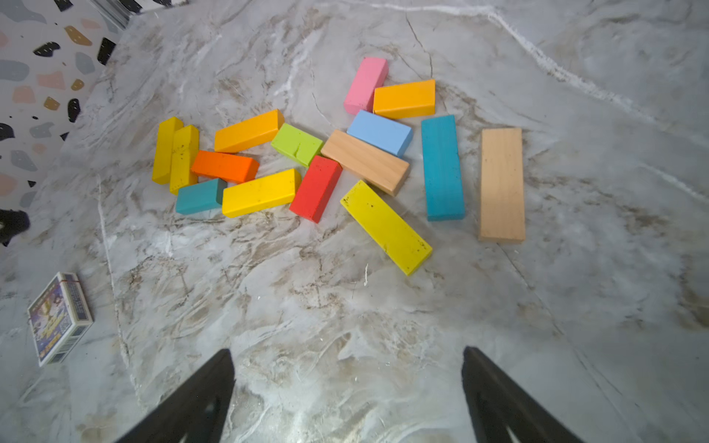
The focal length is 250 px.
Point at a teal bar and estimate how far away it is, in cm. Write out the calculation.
Position in the image: (441, 166)
Edge pixels: (437, 117), (447, 219)
Apparent size = √((447 − 437)² + (219 − 117)²) = 102 px
True size ≈ 9.0 cm
Distance from the camera = focal length × true size / apparent size = 250 × 9.0 / 102 = 22.1 cm
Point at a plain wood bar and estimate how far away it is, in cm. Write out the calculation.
Position in the image: (501, 184)
Edge pixels: (502, 128), (502, 241)
Apparent size = 241 − 128 = 113 px
True size ≈ 9.0 cm
Distance from the camera = focal length × true size / apparent size = 250 × 9.0 / 113 = 19.9 cm
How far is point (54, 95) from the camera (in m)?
0.49
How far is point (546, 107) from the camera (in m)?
0.21
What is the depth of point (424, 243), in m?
0.20
